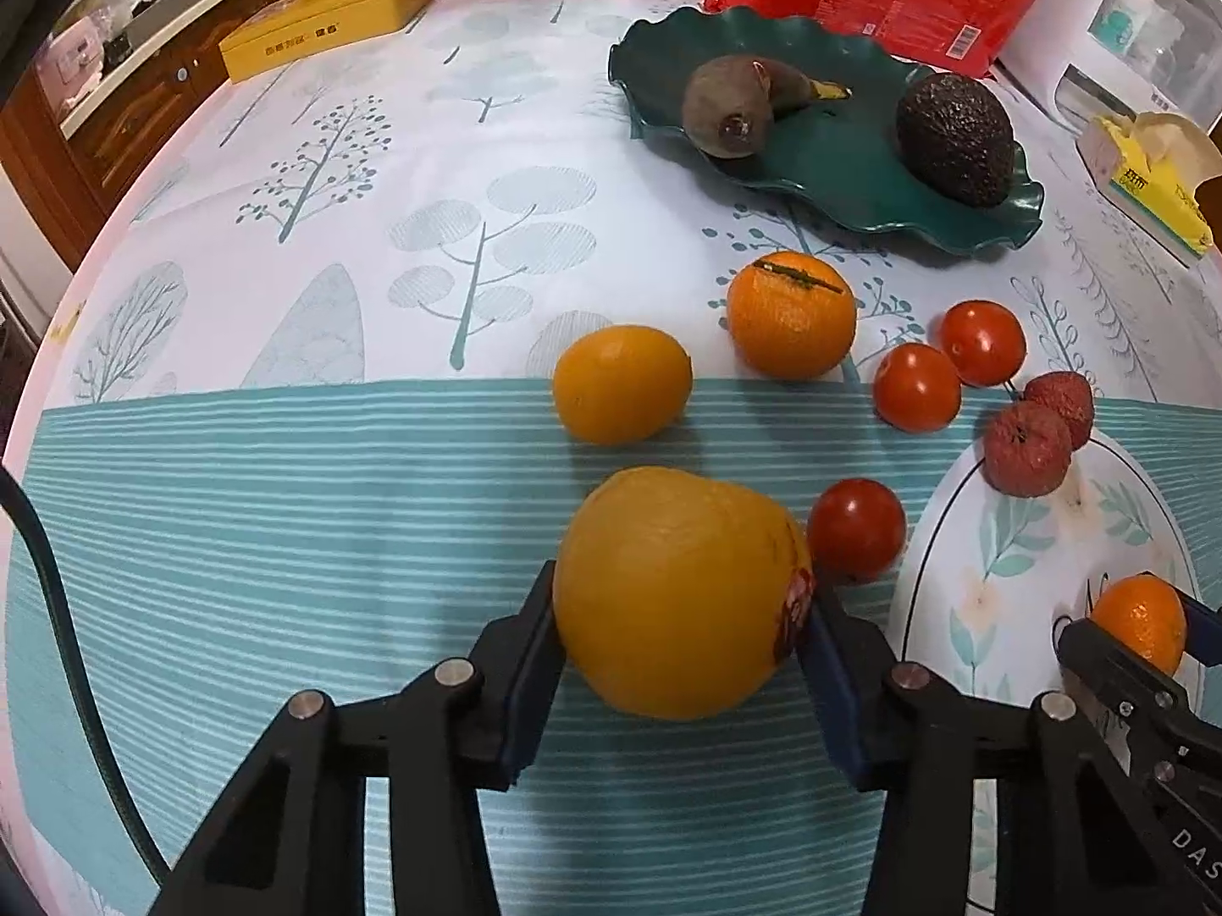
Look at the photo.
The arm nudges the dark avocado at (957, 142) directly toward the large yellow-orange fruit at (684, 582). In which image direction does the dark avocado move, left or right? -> left
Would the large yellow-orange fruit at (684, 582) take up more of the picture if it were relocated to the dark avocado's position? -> no
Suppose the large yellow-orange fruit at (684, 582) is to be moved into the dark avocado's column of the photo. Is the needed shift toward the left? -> no
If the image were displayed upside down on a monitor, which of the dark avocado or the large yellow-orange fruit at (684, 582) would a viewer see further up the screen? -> the large yellow-orange fruit
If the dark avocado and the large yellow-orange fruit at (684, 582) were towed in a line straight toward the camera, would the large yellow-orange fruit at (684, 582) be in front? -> yes
